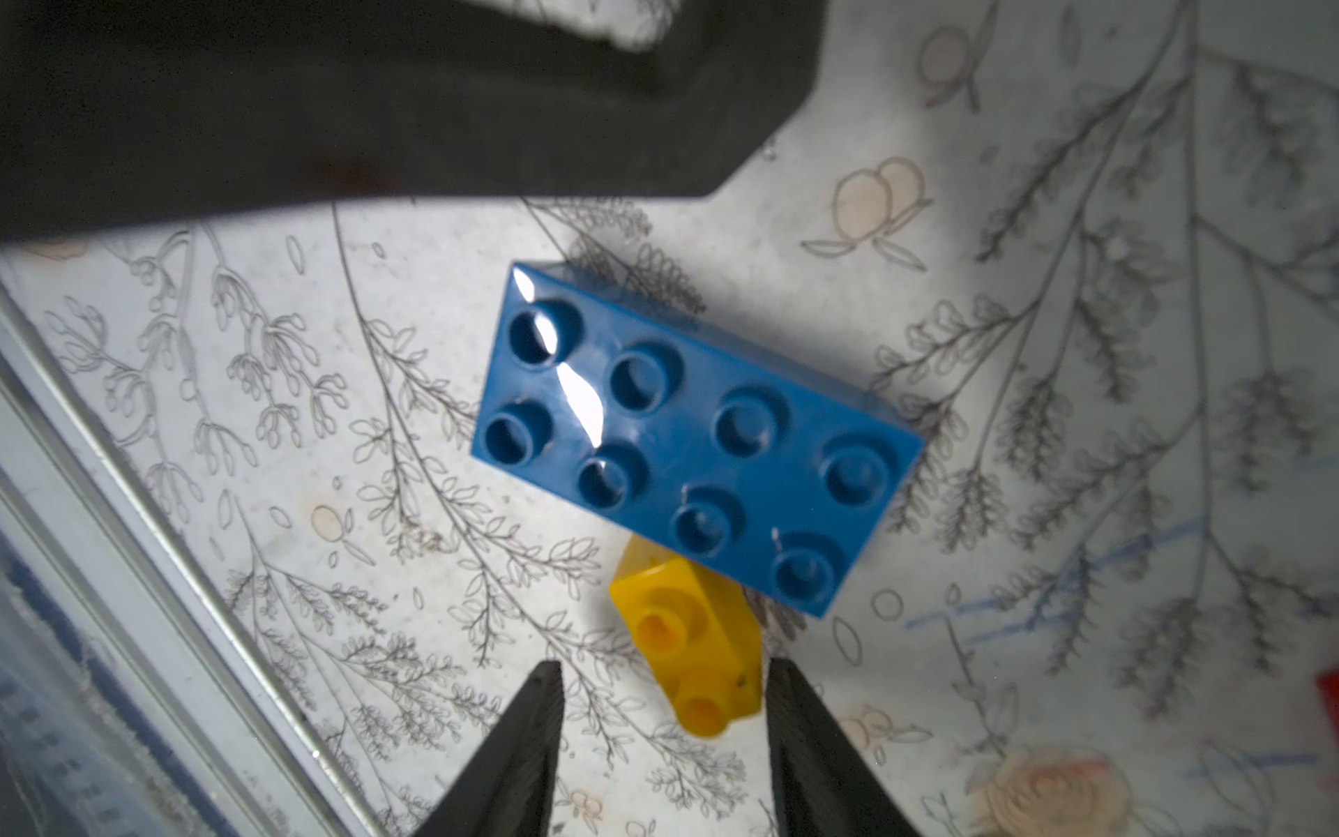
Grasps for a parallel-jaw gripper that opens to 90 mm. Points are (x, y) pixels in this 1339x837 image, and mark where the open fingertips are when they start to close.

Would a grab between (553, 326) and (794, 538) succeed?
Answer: No

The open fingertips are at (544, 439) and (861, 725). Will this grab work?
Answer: No

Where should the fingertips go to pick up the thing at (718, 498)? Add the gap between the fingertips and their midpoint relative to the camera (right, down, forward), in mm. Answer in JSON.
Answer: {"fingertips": [[628, 573], [748, 258]], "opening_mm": 60, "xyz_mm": [3, 3, 85]}

